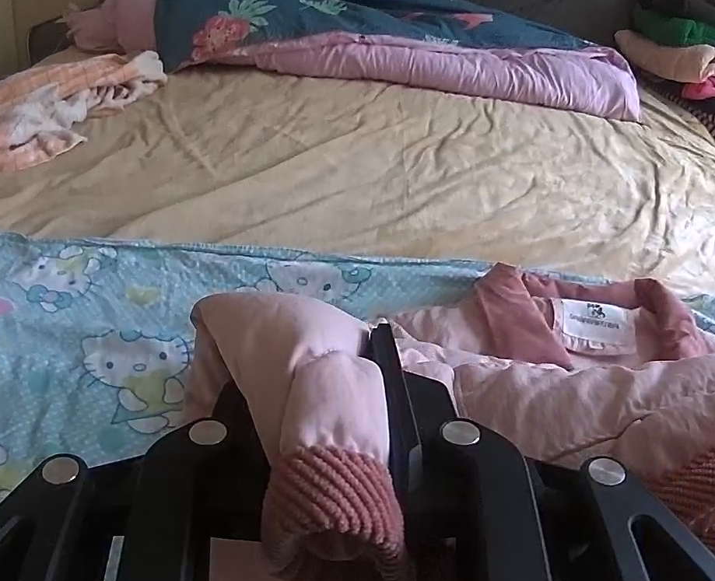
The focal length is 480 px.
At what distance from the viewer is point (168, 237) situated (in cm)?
48.3

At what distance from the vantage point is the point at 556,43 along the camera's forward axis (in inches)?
40.15

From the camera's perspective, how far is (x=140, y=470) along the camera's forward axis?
0.070 metres

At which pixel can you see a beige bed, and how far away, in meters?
(369, 168), 0.663 meters

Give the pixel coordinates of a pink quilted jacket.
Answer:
[625, 401]

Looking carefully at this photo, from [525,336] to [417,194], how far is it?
0.998 ft

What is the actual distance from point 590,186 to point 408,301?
1.499 feet

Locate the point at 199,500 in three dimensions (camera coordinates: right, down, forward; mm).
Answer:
(-24, 34, 68)

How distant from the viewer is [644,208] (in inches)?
25.88

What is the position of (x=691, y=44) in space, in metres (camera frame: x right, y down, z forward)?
(1.145, -0.766, 1.162)

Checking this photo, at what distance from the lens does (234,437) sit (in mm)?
82

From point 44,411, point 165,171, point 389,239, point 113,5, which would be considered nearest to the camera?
point 44,411

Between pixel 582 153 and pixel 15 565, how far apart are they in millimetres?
932

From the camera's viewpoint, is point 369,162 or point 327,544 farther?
point 369,162

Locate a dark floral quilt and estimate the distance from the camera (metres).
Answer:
[330, 5], 0.985 metres

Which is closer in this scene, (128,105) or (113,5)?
(128,105)

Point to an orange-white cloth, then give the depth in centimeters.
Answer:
[33,113], 64.7 centimeters

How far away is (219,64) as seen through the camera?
1.012 meters

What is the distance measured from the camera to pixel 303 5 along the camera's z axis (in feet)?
3.124

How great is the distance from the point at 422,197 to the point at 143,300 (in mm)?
367

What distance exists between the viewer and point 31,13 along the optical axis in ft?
5.537

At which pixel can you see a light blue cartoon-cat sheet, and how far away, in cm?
(18, 339), 34.0 cm
